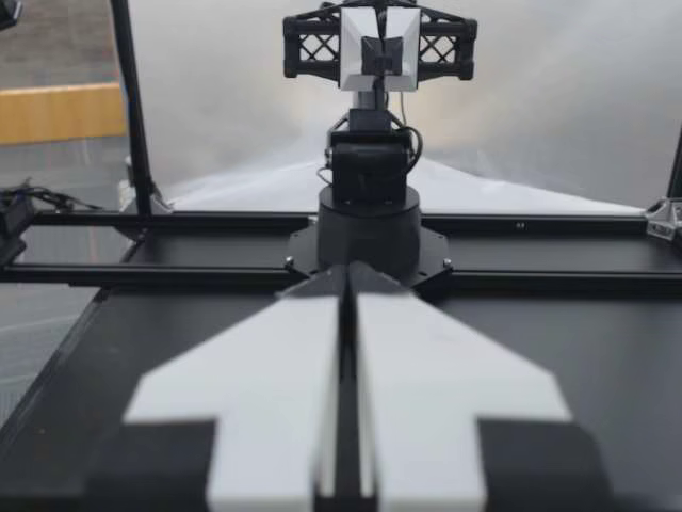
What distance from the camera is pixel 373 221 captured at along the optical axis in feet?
1.959

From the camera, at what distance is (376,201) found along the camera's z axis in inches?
24.11

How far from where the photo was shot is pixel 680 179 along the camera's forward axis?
808 mm

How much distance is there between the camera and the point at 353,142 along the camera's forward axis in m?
0.584
